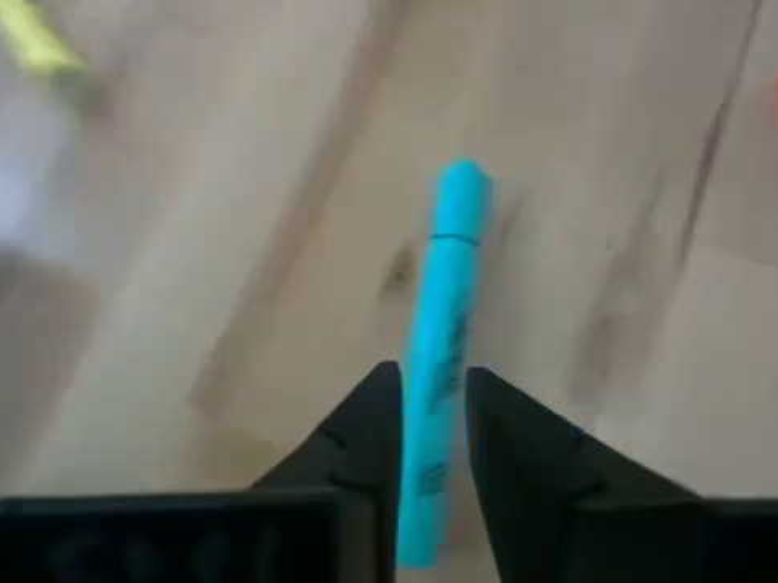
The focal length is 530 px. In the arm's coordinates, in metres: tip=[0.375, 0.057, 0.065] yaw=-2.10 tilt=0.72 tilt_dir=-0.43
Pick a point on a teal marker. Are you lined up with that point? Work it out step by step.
Teal marker: pixel (435, 374)
Going straight down, the gripper lands at: (439, 413)
Error right in the image ≈ 0.000 m
Error up in the image ≈ 0.010 m
Image right, in the arm's axes = (cos(yaw), sin(yaw)) = (cos(-2.10), sin(-2.10)) = (-0.505, -0.863)
Image up, in the arm's axes = (-sin(yaw), cos(yaw)) = (0.863, -0.505)
Move = error right × image right + error up × image up = 0.000 × (-0.505, -0.863) + 0.010 × (0.863, -0.505) = (0.009, -0.005) m
Goal = tip + move = (0.375, 0.057) + (0.009, -0.005) = (0.384, 0.052) m
Distance to move = √(0.009² + (-0.005)²) = 0.010 m
Lined up (within 0.02 m)? 0.010 < 0.02, so yes
